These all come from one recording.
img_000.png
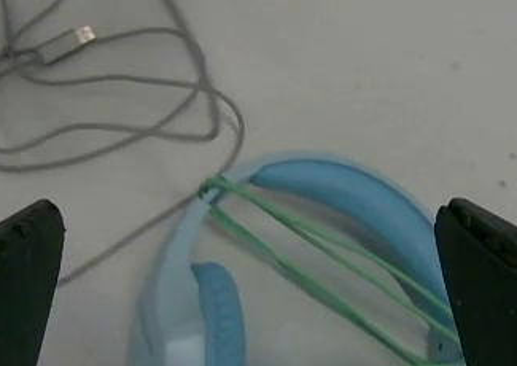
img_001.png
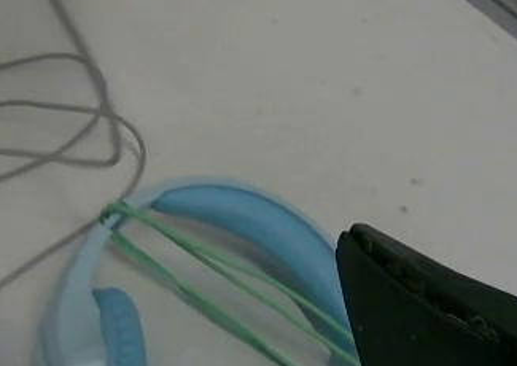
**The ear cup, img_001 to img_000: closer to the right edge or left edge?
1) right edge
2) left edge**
1

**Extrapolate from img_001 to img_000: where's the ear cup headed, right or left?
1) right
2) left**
1

